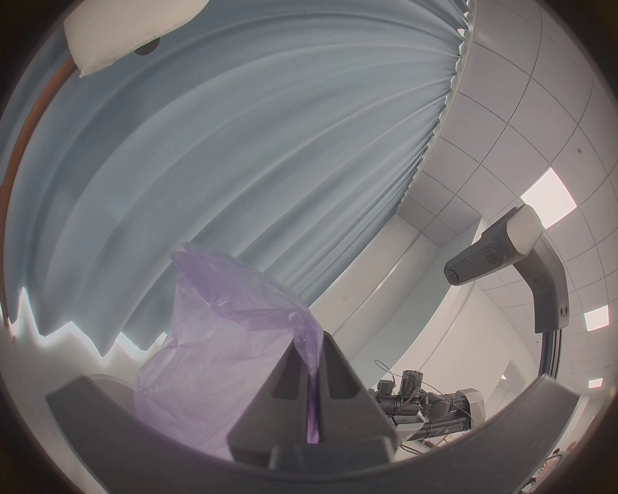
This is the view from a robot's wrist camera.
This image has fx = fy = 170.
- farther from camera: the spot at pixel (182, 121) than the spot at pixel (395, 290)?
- no
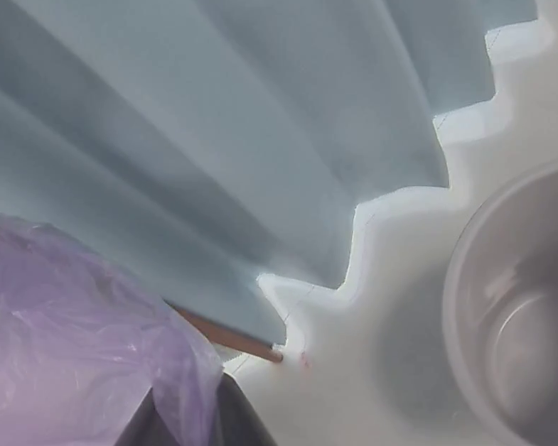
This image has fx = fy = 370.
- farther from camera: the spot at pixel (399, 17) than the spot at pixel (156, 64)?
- yes
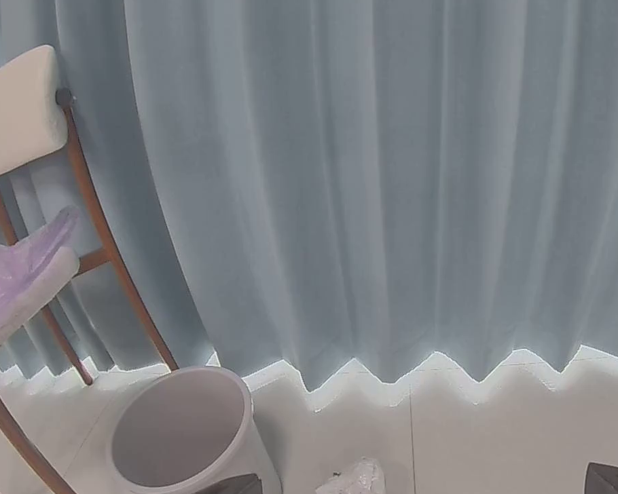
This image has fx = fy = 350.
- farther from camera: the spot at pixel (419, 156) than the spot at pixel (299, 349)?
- no
